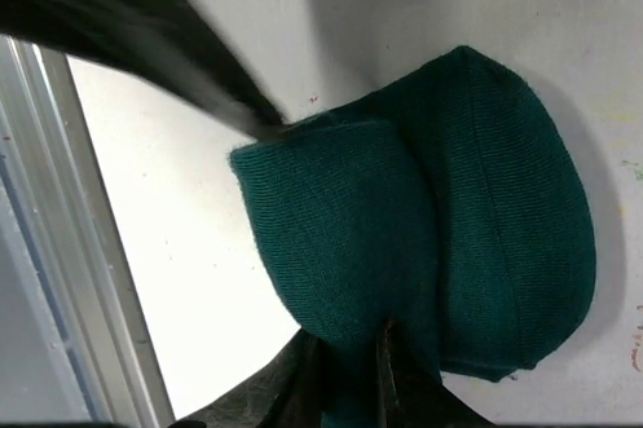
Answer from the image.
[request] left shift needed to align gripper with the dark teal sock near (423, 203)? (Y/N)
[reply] N
